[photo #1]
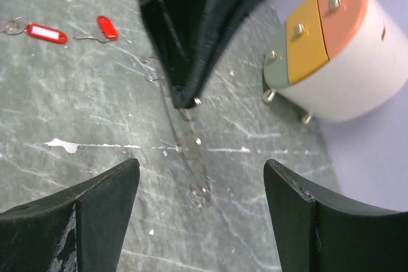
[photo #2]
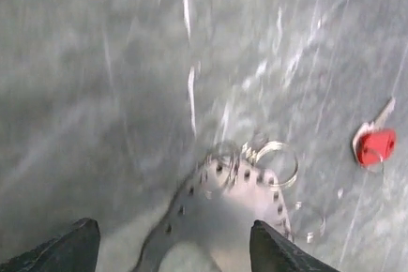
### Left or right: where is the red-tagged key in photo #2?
right

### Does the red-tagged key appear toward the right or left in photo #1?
left

